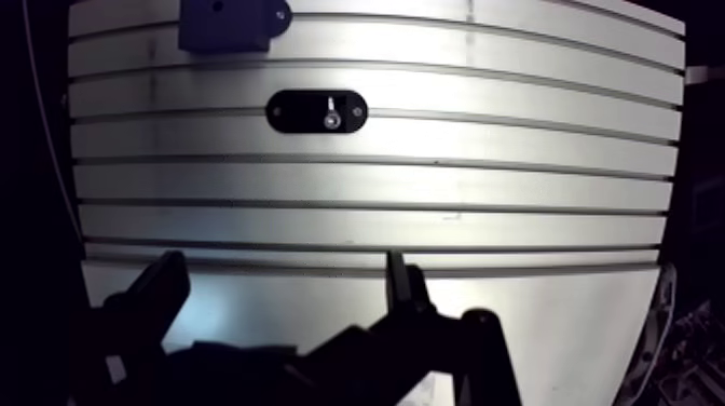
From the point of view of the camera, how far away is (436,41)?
1.318 ft

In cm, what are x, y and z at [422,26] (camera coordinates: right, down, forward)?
(6.7, -19.6, 39.7)

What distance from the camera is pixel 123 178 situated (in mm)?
429

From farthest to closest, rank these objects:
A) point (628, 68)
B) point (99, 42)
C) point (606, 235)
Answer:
point (606, 235) > point (628, 68) > point (99, 42)

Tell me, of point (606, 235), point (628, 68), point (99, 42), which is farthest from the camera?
point (606, 235)

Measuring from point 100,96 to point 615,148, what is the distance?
2.049ft

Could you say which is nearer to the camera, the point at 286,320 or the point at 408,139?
the point at 408,139

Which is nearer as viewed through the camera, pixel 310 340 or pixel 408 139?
pixel 408 139

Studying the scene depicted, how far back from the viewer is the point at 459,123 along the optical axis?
1.403 ft

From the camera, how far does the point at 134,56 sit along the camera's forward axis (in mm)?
389

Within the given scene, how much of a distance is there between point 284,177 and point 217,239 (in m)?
0.107

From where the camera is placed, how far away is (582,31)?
1.308ft

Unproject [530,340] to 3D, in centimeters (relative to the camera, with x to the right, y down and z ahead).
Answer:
(22.7, 16.7, 49.6)

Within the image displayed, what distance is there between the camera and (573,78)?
414mm

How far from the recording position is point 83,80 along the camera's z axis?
0.395 m

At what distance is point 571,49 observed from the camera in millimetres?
405

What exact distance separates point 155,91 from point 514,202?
424mm

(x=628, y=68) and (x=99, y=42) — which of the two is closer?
(x=99, y=42)

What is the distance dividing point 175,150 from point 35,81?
233mm

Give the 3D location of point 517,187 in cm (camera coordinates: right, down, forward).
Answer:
(18.2, -3.1, 45.0)

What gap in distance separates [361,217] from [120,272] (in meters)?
0.305

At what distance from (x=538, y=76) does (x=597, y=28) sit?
0.352ft

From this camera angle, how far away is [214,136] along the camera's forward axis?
0.421 meters
